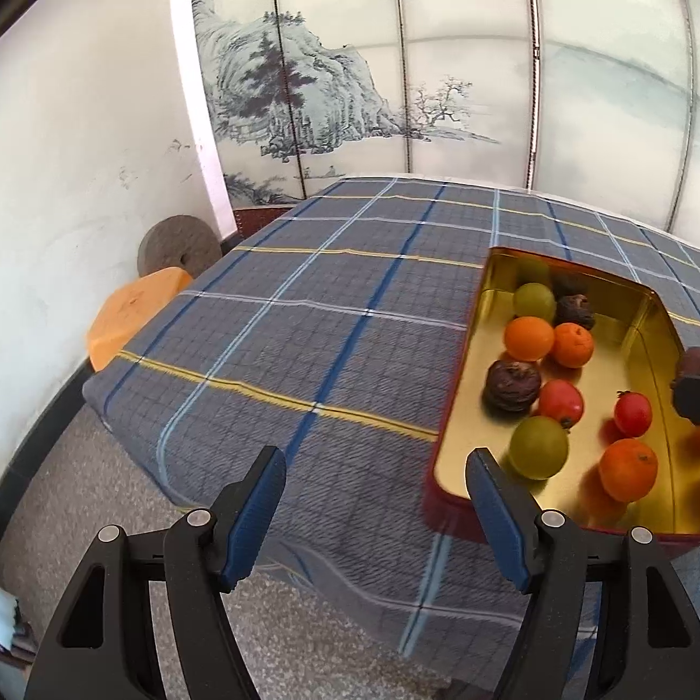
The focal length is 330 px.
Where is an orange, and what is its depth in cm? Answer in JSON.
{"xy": [628, 462], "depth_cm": 14.1}
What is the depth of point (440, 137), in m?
0.931
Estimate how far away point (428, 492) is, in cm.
14.1
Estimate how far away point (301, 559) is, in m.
0.188
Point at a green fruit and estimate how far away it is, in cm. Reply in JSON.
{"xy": [538, 450], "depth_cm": 15.9}
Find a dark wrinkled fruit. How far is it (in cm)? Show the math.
Position in the image: (511, 387)
Opposite edges: (507, 411), (518, 361)
Apparent size = sqrt((518 - 507)**2 + (411 - 361)**2) = 51 px
True size ~ 3.3 cm
Depth = focal length * true size / apparent size = 330 * 3.3 / 51 = 21.4 cm
